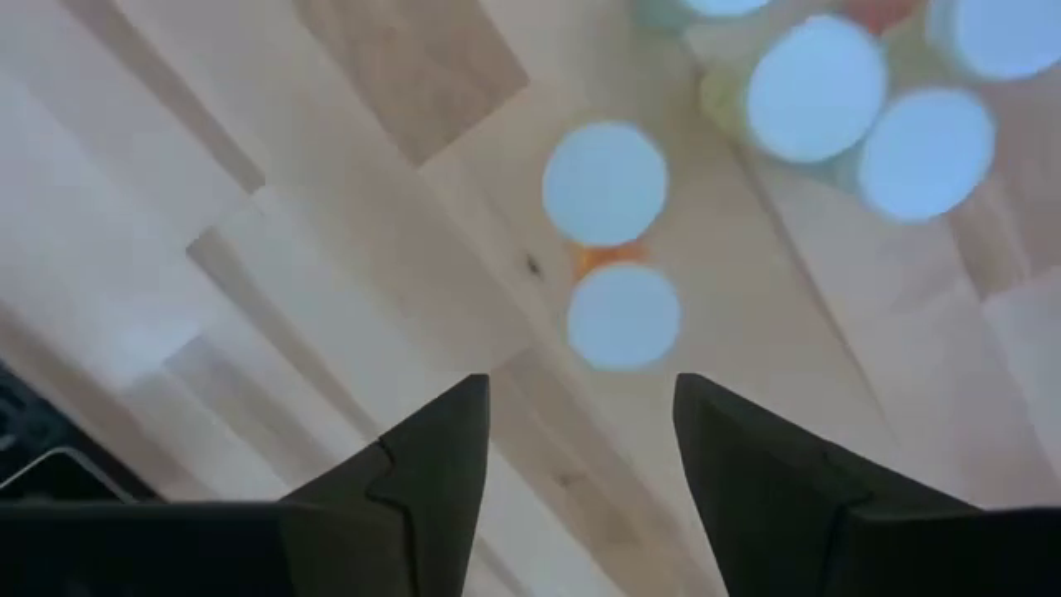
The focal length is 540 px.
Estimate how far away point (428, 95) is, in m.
0.167
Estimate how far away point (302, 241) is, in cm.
18.8
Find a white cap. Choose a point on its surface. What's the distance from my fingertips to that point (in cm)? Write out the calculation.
Where the fingertips would meet: pixel (587, 393), depth ≈ 10.9 cm
White cap: pixel (605, 171), depth ≈ 11.3 cm
Forward = object depth − fingertip depth = 11.3 − 10.9 = 0.4 cm
Right of the fingertips ≈ 0.4 cm
Down from the fingertips ≈ -4.6 cm
Straight-line distance = √(forward² + right² + down²) = √(0.4² + 0.4² + (-4.6)²) = 4.6 cm
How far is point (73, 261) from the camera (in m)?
0.195
